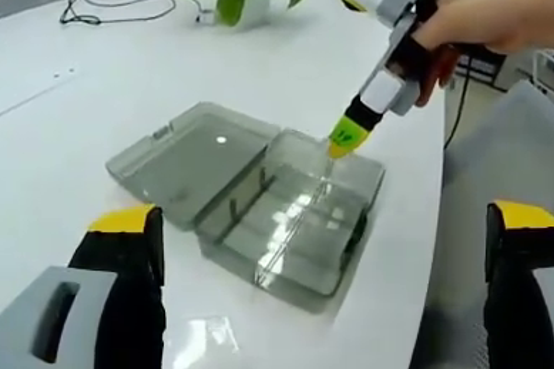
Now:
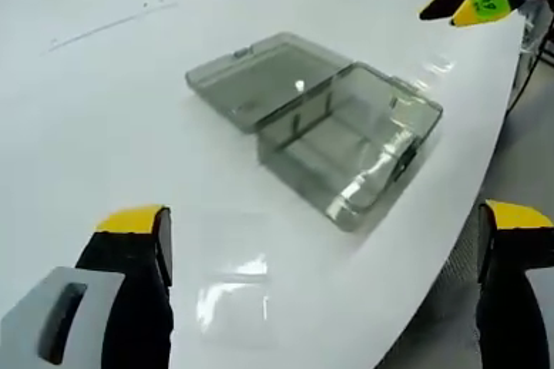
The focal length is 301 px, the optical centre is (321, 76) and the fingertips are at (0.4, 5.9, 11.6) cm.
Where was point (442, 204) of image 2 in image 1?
[402, 265]
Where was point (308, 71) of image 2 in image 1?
[234, 145]
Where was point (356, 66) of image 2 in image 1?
[285, 133]
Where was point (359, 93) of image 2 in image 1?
[293, 162]
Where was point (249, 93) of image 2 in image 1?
[178, 180]
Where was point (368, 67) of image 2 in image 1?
[297, 133]
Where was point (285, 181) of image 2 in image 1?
[236, 274]
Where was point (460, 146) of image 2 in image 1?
[407, 200]
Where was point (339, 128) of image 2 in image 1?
[280, 205]
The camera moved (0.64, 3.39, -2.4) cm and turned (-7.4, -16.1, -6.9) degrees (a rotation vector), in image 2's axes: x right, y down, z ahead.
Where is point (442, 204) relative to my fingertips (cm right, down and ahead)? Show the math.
Same point in image 1: (402, 265)
Lens distortion: too large to triangulate
Depth ≈ 25.1 cm
Right of the camera ≈ 11.5 cm
Down from the camera ≈ 12.1 cm
From the fingertips = (right, down, depth) - fingertips = (11.5, 12.1, 25.1) - (0.4, 5.9, 11.6) = (11.1, 6.2, 13.5) cm
Would the fingertips close on that exact spot? no
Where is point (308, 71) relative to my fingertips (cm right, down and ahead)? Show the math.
Same point in image 1: (234, 145)
Lens distortion: too large to triangulate
Depth ≈ 34.8 cm
Right of the camera = (x - centre x) · depth / focal length = (308 - 321) · 34.8 / 301 = -1.5 cm
Down from the camera = (y - centre y) · depth / focal length = (71 - 76) · 34.8 / 301 = -0.6 cm
From the fingertips = (right, down, depth) - fingertips = (-1.5, -0.6, 34.8) - (0.4, 5.9, 11.6) = (-1.9, -6.5, 23.2) cm
Would the fingertips close on that exact spot? no
